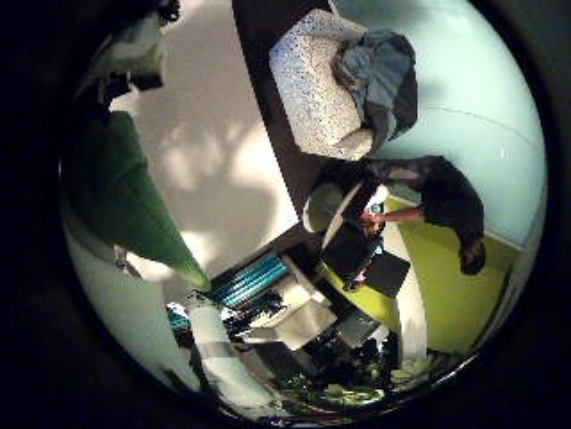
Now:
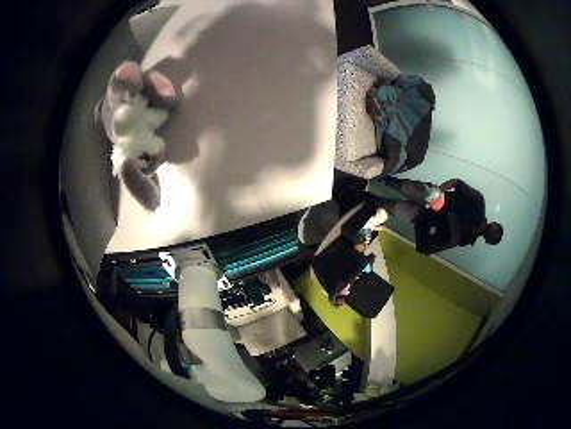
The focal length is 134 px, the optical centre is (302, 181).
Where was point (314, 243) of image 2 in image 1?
[322, 232]
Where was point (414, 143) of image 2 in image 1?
[402, 104]
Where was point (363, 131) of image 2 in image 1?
[339, 107]
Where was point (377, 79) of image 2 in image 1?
[340, 44]
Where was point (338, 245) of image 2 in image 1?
[342, 233]
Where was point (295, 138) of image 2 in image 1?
[215, 185]
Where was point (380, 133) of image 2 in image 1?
[361, 103]
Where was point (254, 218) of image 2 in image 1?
[217, 270]
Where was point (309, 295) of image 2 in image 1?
[332, 279]
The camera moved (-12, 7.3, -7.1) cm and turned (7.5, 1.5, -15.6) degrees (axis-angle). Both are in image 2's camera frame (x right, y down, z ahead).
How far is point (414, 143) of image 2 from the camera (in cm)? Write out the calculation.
In image 1: (402, 104)
Lens distortion: too large to triangulate
Depth by eye ≈ 84.1 cm
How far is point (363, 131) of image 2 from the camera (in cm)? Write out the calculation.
In image 1: (339, 107)
Lens distortion: too large to triangulate
Depth by eye ≈ 83.2 cm
